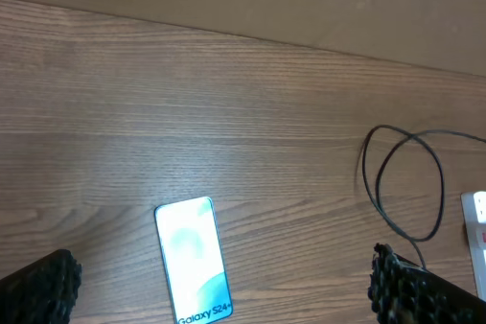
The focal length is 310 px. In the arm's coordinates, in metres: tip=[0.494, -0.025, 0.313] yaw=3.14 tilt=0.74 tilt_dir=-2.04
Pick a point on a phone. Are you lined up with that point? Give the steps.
Phone: at (185, 219)
Spot straight below the gripper: (128, 226)
Error right in the image ~ 0.069 m
Error up in the image ~ 0.010 m
Image right, in the arm's axes = (cos(yaw), sin(yaw)) = (cos(3.14), sin(3.14)) = (-1.000, 0.002)
Image up, in the arm's axes = (-sin(yaw), cos(yaw)) = (-0.002, -1.000)
Move = error right * image right + error up * image up = 0.069 * (-1.000, 0.002) + 0.010 * (-0.002, -1.000) = (-0.069, -0.010) m
New position = tip + move = (0.494, -0.025) + (-0.069, -0.010) = (0.425, -0.035) m
Distance to move = sqrt((-0.069)**2 + (-0.010)**2) = 0.070 m
Lined up (within 0.02 m)? 0.070 >= 0.02, so no
